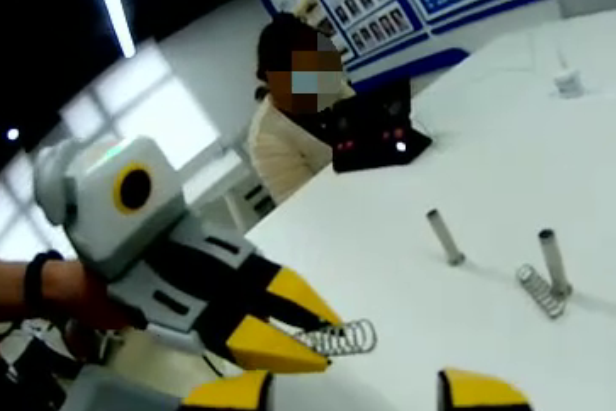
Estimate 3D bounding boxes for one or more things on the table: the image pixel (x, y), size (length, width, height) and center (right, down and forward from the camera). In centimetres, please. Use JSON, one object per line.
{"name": "metal rod", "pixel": [560, 286], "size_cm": [1.4, 1.3, 5.5], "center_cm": [16.2, 4.3, 19.1]}

